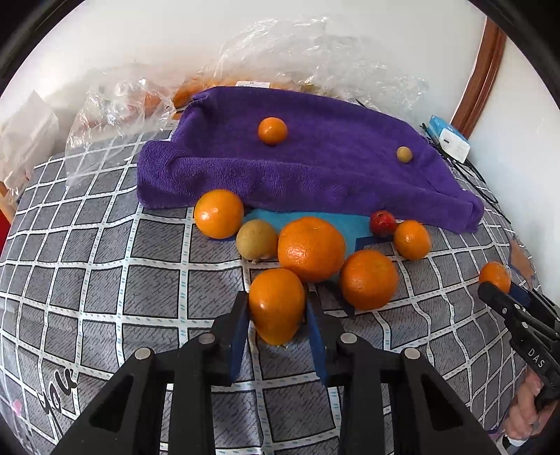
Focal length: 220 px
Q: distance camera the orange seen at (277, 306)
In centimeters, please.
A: 10 cm
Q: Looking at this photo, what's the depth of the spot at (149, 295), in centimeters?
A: 11 cm
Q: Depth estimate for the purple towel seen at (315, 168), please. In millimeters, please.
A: 150 mm
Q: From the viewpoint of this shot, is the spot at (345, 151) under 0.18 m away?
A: No
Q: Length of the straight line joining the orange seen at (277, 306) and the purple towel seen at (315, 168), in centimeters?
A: 10 cm
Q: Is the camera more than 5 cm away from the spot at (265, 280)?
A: Yes
